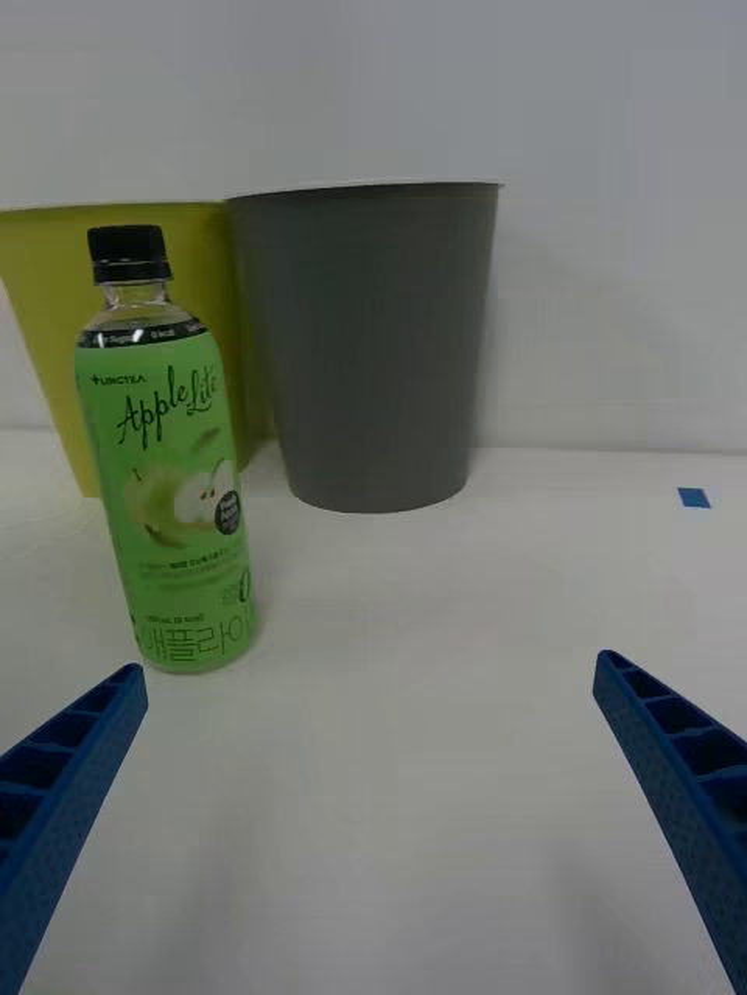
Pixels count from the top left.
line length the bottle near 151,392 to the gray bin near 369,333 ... 19.6 cm.
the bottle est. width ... 5.8 cm.
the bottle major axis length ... 20.3 cm.
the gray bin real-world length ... 22.5 cm.
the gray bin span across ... 16.0 cm.
